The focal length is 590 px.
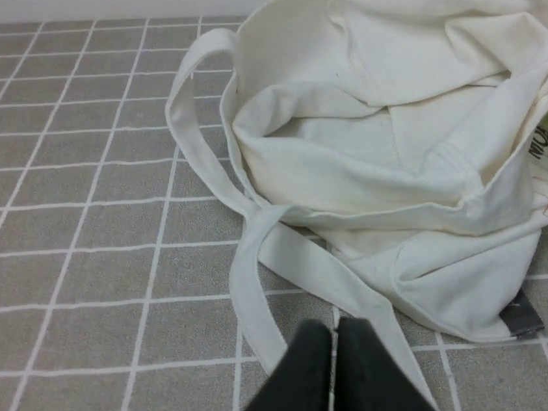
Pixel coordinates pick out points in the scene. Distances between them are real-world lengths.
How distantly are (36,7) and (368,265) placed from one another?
427mm

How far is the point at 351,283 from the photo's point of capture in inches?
10.73

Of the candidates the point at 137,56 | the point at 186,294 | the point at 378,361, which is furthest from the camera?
the point at 137,56

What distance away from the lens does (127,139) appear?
404mm

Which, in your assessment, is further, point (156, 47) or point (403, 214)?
point (156, 47)

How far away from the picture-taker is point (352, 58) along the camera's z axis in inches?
15.78

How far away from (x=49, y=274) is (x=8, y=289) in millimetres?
20

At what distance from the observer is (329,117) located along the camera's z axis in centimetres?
39.7

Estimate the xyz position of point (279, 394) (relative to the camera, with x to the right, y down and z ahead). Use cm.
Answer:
(0.1, 2.8, 8.5)

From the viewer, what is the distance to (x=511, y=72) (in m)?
0.366

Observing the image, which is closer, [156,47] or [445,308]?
[445,308]

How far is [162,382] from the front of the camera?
26.1 cm

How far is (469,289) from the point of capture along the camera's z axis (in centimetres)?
26.1

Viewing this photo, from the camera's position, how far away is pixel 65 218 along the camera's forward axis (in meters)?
0.348

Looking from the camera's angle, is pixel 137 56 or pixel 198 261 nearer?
pixel 198 261

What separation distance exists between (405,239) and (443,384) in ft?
0.220

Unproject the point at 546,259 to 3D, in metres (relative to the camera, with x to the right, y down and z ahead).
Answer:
(0.143, 0.029, 0.299)

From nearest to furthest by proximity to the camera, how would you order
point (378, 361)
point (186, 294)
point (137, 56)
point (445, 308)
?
point (378, 361), point (445, 308), point (186, 294), point (137, 56)

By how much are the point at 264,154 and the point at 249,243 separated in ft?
0.240

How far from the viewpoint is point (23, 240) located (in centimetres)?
33.6

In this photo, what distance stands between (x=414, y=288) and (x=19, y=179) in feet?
0.841

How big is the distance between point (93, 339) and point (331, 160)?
140 millimetres

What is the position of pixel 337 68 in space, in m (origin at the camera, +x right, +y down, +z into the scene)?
(0.043, -0.093, 0.399)
